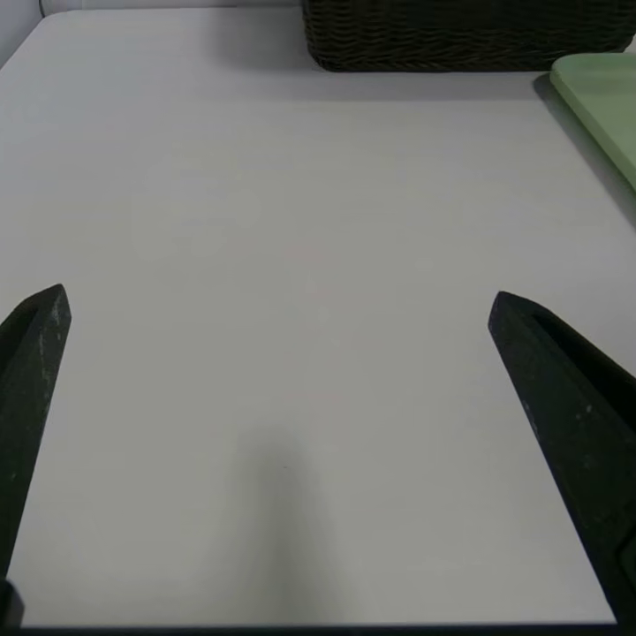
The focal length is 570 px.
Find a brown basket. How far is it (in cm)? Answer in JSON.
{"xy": [367, 34], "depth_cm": 41.2}
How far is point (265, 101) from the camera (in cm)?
40.9
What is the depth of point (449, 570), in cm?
17.7
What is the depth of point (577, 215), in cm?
30.2
